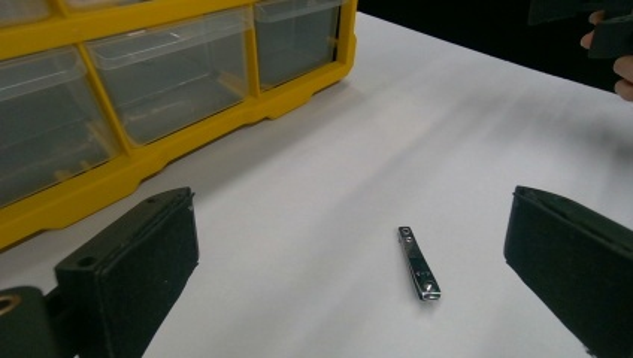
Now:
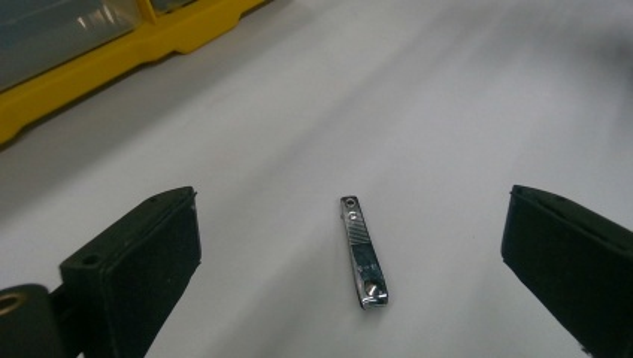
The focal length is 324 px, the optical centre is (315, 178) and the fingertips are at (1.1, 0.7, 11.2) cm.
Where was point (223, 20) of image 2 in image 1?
[301, 97]
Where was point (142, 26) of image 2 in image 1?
[248, 99]
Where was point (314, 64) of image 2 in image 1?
[368, 133]
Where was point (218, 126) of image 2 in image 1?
[301, 172]
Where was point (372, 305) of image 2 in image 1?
[428, 297]
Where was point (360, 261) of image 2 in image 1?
[416, 269]
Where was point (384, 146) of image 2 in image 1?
[426, 194]
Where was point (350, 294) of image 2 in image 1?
[410, 292]
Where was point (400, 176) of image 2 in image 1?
[440, 216]
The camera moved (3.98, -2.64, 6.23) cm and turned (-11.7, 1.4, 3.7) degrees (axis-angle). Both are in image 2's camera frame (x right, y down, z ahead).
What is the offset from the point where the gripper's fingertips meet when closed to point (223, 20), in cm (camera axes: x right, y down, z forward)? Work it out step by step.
Same point in image 1: (301, 97)
Lens distortion: small
Without the rotation = (301, 97) rotated by (11.7, -1.4, -3.7) degrees = (284, 23)
Parallax in x = 284 − 223 = 61 px
Pixels from centre = 284 − 315 = -31 px
Depth = (focal length × move right − pixels from centre × move ahead) ÷ parallax = (324 × 3.98 − (-31) × 6.23) ÷ 61 = (1289.52 − (-193.13)) ÷ 61 = 1482.65 ÷ 61 = 24.3 cm
Right of the camera ≈ -6.9 cm
Down from the camera ≈ -12.0 cm
Offset = (right, down, depth) − fingertips = (-6.9, -12.0, 24.3) − (1.1, 0.7, 11.2) = (-8.0, -12.7, 13.1) cm
Between the fingers? no
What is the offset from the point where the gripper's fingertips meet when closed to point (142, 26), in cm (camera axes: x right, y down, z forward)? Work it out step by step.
Same point in image 1: (248, 99)
Lens distortion: small
Without the rotation = (248, 99) rotated by (11.7, -1.4, -3.7) degrees = (227, 29)
Parallax in x = 227 − 142 = 85 px
Pixels from centre = 227 − 315 = -88 px
Depth = (focal length × move right − pixels from centre × move ahead) ÷ parallax = (324 × 3.98 − (-88) × 6.23) ÷ 85 = (1289.52 − (-548.24)) ÷ 85 = 1837.76 ÷ 85 = 21.6 cm
Right of the camera ≈ -11.6 cm
Down from the camera ≈ -10.3 cm
Offset = (right, down, depth) − fingertips = (-11.6, -10.3, 21.6) − (1.1, 0.7, 11.2) = (-12.7, -11.0, 10.4) cm
Between the fingers? no
